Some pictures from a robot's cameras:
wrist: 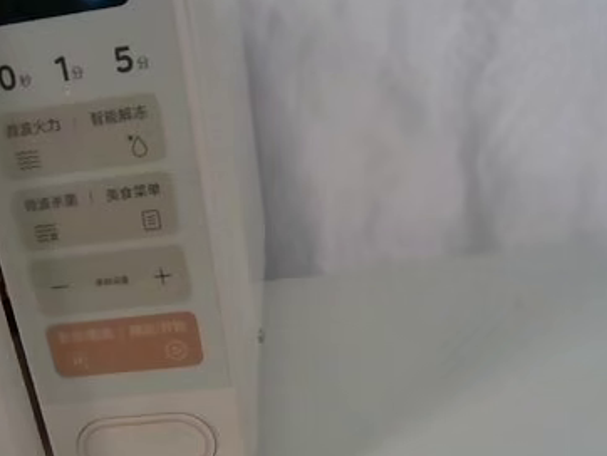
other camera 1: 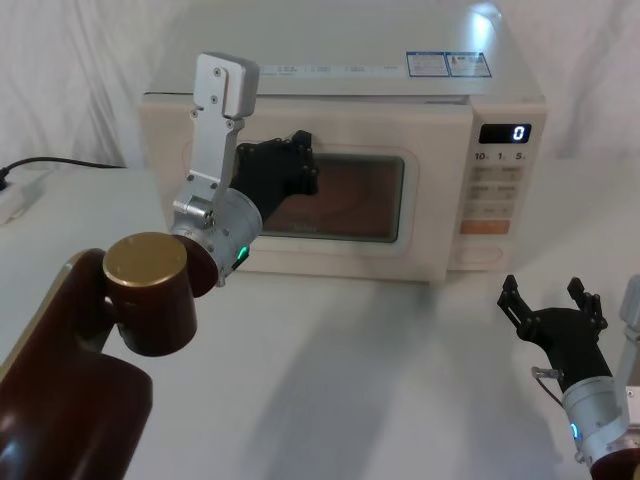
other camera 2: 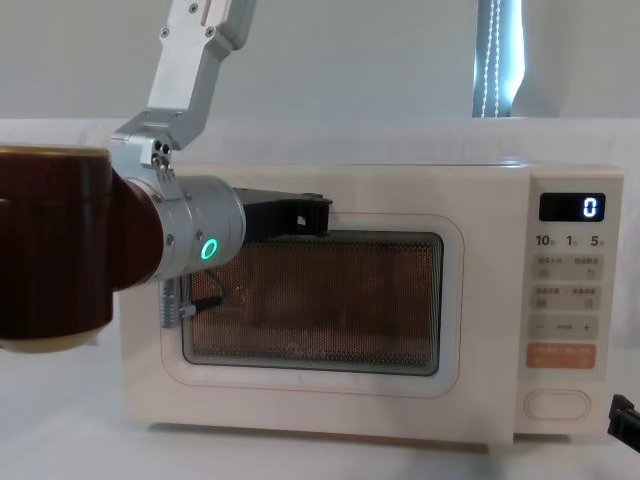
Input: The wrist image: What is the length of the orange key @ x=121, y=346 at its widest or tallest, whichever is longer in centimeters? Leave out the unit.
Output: 5.8
